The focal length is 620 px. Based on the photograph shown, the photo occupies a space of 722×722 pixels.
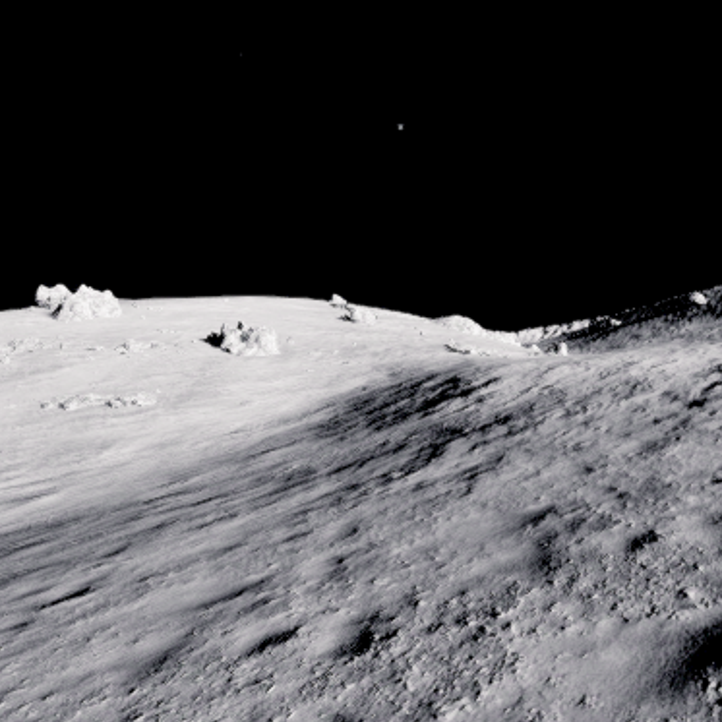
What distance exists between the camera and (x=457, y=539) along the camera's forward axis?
28.1 feet

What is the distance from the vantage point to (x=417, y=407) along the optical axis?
2627 centimetres

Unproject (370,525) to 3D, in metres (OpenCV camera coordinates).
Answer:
(0.22, 2.68, 10.37)

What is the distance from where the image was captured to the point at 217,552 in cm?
1073

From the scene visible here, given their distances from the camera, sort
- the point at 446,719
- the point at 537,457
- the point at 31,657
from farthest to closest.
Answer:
the point at 537,457 → the point at 31,657 → the point at 446,719

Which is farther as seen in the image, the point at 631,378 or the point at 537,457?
the point at 631,378

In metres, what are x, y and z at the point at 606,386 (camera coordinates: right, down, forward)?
(8.01, 0.84, 19.31)

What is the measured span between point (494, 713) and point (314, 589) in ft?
12.5

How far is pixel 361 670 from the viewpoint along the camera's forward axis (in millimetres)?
5622

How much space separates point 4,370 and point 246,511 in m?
45.7

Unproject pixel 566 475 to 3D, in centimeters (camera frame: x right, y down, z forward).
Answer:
(357, 197, 1044)

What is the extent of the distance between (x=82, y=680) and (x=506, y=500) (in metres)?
6.00

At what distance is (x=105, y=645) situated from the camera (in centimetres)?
760

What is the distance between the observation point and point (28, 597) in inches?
413

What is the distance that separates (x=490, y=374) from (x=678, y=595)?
26669 millimetres

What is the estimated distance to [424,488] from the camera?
12034mm

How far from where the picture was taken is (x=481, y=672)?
16.5 ft

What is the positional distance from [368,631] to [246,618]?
1771 millimetres

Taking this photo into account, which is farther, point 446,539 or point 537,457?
point 537,457

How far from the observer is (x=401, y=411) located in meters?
26.6

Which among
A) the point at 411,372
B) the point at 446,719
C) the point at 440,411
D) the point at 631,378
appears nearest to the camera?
the point at 446,719

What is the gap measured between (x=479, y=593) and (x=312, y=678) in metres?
1.91

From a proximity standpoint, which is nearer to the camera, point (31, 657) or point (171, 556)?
point (31, 657)
